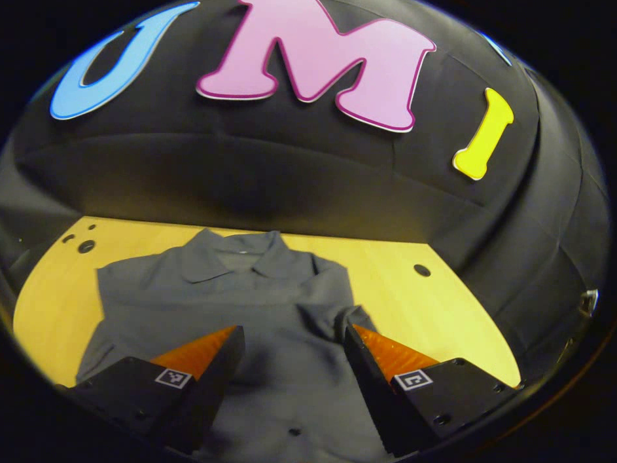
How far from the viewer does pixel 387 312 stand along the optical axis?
1.086ft

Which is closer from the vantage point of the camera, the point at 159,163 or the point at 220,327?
the point at 220,327

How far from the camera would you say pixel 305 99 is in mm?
252

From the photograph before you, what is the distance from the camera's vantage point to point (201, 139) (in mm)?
275

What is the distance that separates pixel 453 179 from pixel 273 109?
16.57 inches

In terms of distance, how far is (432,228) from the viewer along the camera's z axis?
526mm

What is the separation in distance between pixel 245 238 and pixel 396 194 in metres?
0.342

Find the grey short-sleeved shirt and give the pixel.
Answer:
[245, 304]

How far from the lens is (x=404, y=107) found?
26.8 cm

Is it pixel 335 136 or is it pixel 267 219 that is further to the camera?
pixel 267 219

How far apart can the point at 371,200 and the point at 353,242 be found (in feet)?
0.453

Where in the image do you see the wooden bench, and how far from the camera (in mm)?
(454, 324), 306 mm

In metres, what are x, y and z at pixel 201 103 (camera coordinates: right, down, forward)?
(-0.154, -0.220, 0.226)

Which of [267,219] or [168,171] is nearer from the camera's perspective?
[168,171]

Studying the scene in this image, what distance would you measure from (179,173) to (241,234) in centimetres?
19.9

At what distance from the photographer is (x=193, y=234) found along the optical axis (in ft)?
1.357

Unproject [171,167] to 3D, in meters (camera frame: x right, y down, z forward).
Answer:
(-0.243, -0.132, 0.300)

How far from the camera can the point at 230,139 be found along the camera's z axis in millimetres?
286

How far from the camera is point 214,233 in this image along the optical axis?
41.0 centimetres
